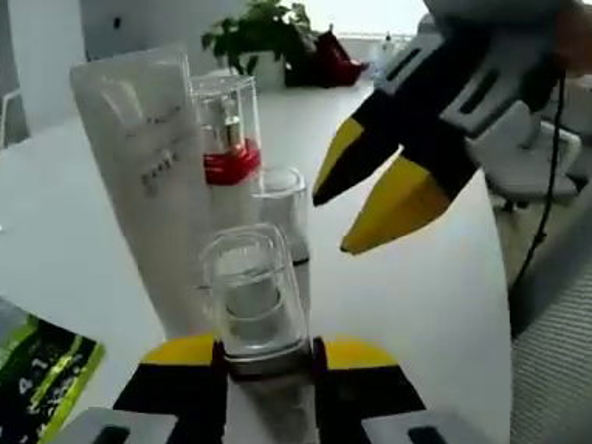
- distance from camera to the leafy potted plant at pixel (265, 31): 86.1 centimeters
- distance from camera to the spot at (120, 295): 25.1 centimeters
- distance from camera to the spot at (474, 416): 15.3 centimeters
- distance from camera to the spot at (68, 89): 218.2 centimeters
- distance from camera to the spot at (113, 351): 20.2 centimeters
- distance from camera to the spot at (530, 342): 18.2 centimeters
